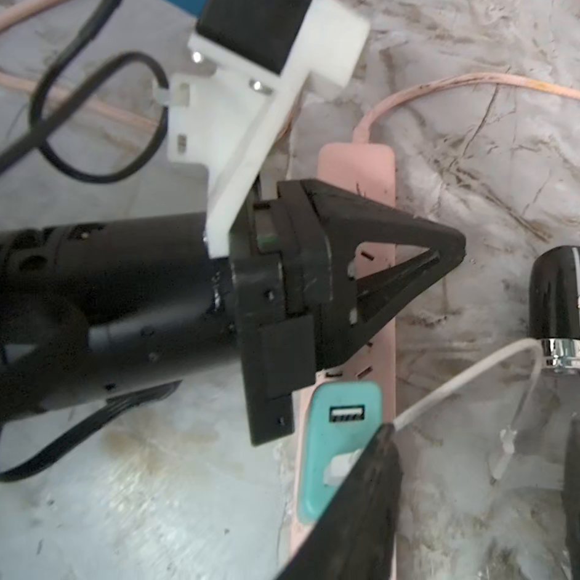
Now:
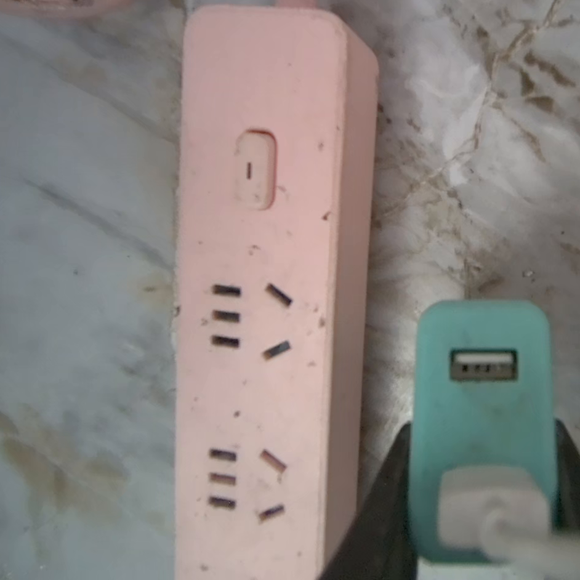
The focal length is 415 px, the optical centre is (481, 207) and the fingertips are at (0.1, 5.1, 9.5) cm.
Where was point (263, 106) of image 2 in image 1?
[359, 177]
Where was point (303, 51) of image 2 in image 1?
[375, 157]
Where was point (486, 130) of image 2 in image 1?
[443, 199]
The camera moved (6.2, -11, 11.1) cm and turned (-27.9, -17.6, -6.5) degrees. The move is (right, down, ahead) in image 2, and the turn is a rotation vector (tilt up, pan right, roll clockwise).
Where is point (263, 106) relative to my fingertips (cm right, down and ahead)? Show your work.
In image 1: (359, 177)
Lens distortion: small
Without the rotation = (359, 177) rotated by (27.9, 17.6, 6.5) degrees = (500, -56)
Disparity in x = 500 - 263 = 237 px
Pixels from centre = 500 - 481 = 19 px
Depth = (focal length · move right - pixels from centre · move ahead) / disparity = (415 · 6.2 - 19 · 11.1) / 237 = (2573 - 210.9) / 237 = 2362.1 / 237 = 10.0 cm
Right of the camera = (x - centre x) · depth / focal length = (263 - 481) · 10.0 / 415 = -5.3 cm
Down from the camera = (y - centre y) · depth / focal length = (106 - 207) · 10.0 / 415 = -2.4 cm
Offset = (right, down, depth) - fingertips = (-5.3, -2.4, 10.0) - (0.1, 5.1, 9.5) = (-5.4, -7.5, 0.5) cm
Between the fingers? no
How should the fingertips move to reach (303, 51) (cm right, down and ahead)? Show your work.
In image 1: (375, 157)
Lens distortion: small
Without the rotation = (375, 157) rotated by (27.9, 17.6, 6.5) degrees = (519, -84)
Disparity in x = 519 - 303 = 216 px
Pixels from centre = 519 - 481 = 38 px
Depth = (focal length · move right - pixels from centre · move ahead) / disparity = (415 · 6.2 - 38 · 11.1) / 216 = (2573 - 421.8) / 216 = 2151.2 / 216 = 10.0 cm
Right of the camera ≈ -4.3 cm
Down from the camera ≈ -3.5 cm
Offset = (right, down, depth) - fingertips = (-4.3, -3.5, 10.0) - (0.1, 5.1, 9.5) = (-4.4, -8.6, 0.5) cm
Between the fingers? no
